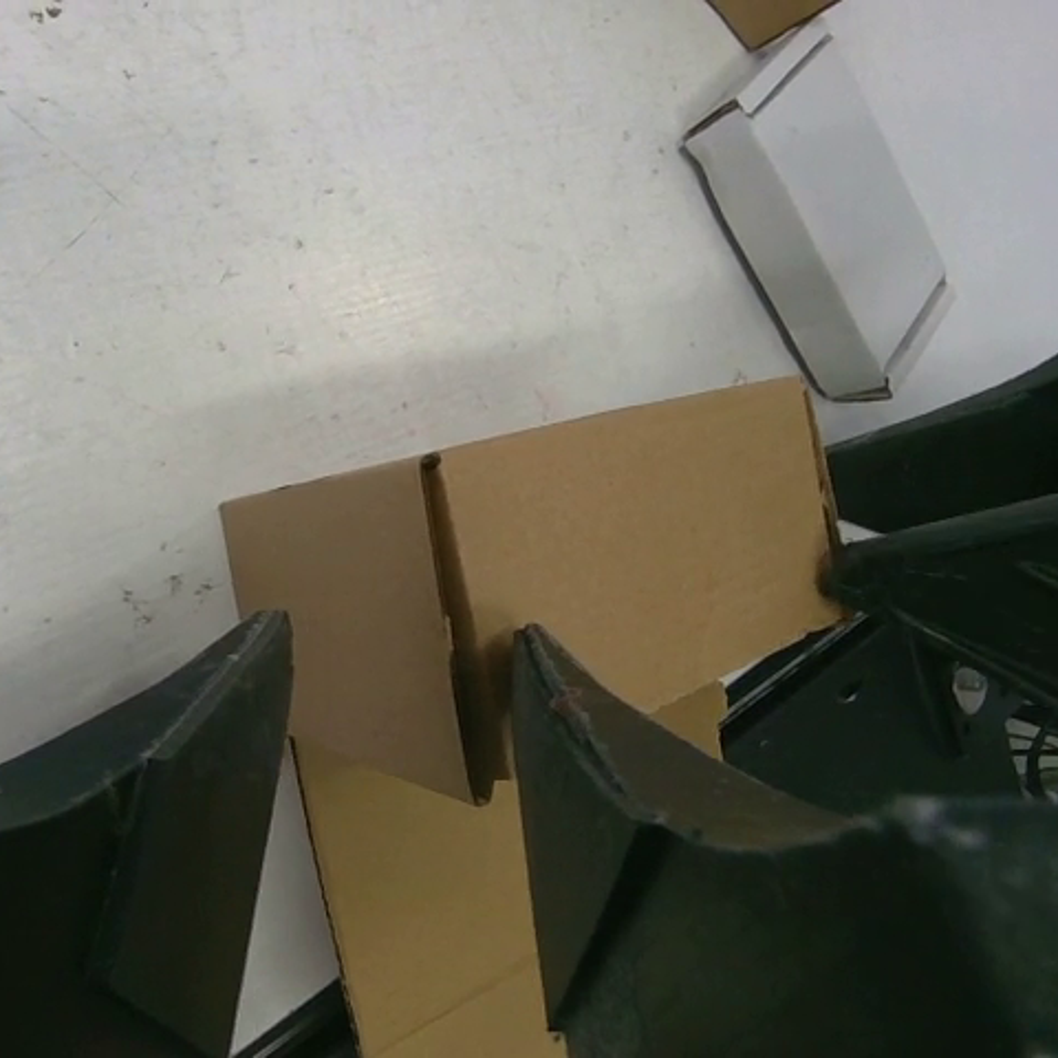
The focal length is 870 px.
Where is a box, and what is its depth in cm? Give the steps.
Location: (805, 181)
Edge pixels: (750, 73), (900, 375)
Size in the image = sqrt((900 - 750)**2 + (375 - 73)**2) = 337 px
Real size ~ 13.4 cm
Distance = focal length * real size / size in the image = 870 * 13.4 / 337 = 34.6 cm
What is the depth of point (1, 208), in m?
0.205
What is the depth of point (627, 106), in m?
0.320
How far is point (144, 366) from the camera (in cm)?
22.1
